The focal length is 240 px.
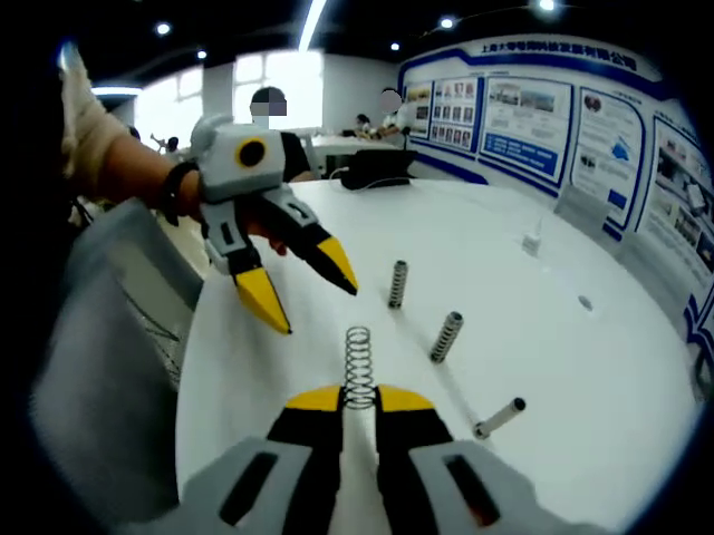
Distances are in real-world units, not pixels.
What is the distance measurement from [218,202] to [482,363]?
28.7cm

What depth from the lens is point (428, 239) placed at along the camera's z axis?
406 millimetres

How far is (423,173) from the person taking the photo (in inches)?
141.53

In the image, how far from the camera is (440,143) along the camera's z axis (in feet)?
9.742

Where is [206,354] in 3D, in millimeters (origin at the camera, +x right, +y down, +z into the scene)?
(-152, 79, 187)

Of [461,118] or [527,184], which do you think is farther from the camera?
[461,118]

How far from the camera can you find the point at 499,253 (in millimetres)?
385

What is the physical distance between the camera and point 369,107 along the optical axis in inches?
146.68

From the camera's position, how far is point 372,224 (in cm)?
44.0

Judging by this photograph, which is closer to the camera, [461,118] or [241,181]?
[241,181]

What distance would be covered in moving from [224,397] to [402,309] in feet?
0.668

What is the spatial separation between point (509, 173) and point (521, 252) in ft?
7.498

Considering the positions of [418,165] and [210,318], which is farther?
[418,165]

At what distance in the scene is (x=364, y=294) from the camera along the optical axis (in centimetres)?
27.6

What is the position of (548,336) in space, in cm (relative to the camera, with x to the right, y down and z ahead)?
(24.1, 7.8, 22.4)

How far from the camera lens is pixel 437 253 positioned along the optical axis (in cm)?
36.6

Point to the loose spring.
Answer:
[358, 362]

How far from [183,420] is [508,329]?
349 millimetres
